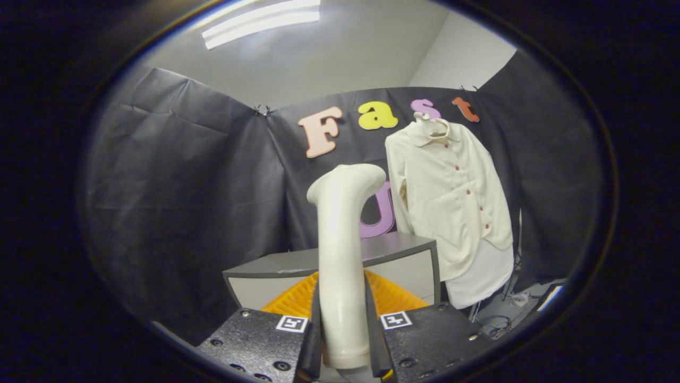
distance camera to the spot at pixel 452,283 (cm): 40.4
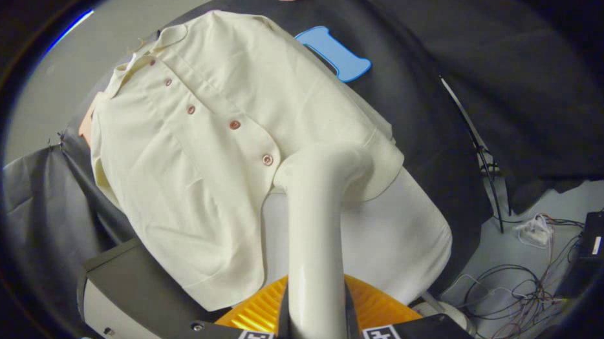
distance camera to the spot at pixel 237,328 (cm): 6.1
